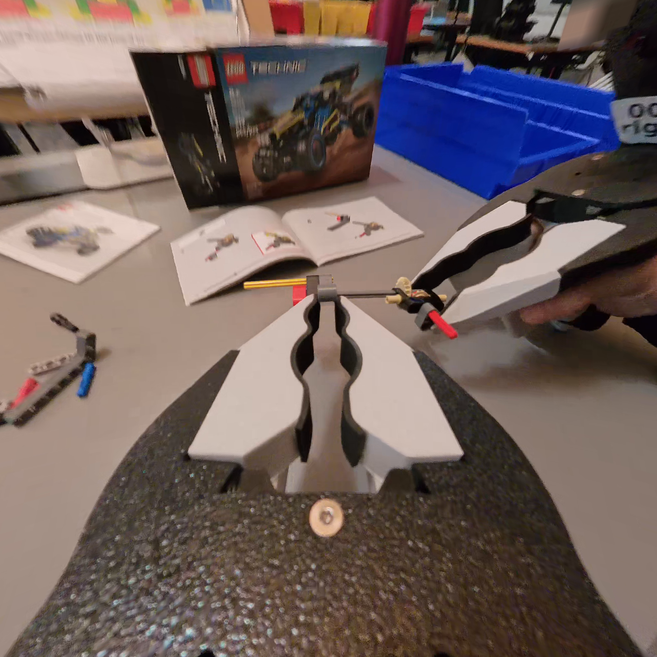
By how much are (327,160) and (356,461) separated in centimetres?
38.7

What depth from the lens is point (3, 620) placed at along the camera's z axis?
0.387ft

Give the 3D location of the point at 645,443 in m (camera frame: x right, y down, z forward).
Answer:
(0.200, 0.073, 0.175)

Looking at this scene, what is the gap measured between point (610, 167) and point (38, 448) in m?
0.38

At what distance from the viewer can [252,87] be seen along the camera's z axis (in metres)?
0.28

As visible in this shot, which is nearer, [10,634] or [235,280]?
[10,634]

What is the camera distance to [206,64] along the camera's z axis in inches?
9.86

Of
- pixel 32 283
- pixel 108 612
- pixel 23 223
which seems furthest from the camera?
pixel 23 223

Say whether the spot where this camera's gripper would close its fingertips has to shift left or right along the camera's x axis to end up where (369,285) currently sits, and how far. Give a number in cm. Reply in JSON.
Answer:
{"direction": "right", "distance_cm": 3.9}

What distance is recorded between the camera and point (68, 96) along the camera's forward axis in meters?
0.28

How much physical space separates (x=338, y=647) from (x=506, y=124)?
44.8cm

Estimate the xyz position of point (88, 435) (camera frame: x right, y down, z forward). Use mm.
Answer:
(-147, 65, 169)

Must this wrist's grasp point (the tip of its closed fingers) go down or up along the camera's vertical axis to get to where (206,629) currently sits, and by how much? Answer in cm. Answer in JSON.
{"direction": "down", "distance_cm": 5.6}

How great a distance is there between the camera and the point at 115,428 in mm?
171

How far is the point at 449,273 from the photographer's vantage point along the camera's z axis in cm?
18.6

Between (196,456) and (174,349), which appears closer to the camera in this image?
(196,456)

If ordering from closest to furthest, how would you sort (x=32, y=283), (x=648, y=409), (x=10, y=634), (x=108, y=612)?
1. (x=108, y=612)
2. (x=10, y=634)
3. (x=648, y=409)
4. (x=32, y=283)

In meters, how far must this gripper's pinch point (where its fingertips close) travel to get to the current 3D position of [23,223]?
0.38

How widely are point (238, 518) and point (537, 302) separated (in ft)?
0.54

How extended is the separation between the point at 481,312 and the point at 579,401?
0.12m

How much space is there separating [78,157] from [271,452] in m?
0.59

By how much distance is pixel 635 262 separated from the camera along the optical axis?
13.2 centimetres

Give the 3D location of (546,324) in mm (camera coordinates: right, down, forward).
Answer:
(190, -3, 239)

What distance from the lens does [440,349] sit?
0.22m

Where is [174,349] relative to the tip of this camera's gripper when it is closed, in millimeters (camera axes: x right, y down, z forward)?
(-118, 31, 58)

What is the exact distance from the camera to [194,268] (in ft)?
0.86

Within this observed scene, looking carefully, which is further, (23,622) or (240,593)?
(23,622)
